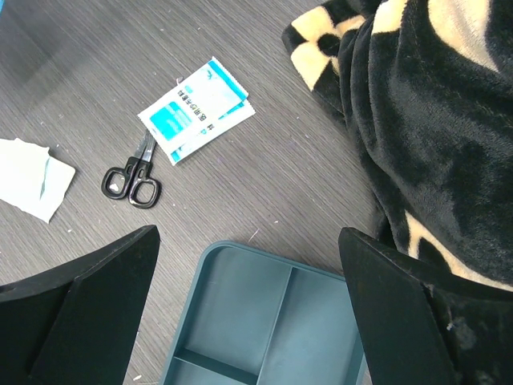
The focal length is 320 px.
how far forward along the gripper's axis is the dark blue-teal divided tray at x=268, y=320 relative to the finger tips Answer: Approx. 0.6 inches.
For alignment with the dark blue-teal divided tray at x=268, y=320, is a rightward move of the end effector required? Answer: Yes.
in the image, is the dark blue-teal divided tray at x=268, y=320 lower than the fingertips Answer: Yes.
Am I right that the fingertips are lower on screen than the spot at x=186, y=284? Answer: No.
